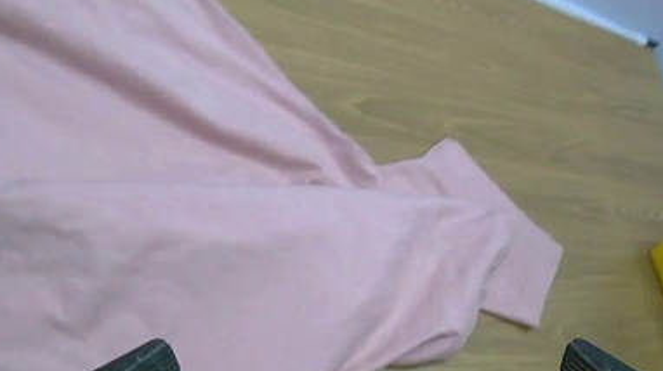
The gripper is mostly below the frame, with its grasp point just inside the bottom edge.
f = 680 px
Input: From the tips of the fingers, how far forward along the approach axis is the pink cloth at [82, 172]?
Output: 24 centimeters along the approach axis.
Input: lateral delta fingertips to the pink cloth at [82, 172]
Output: Just about 19 centimeters left.
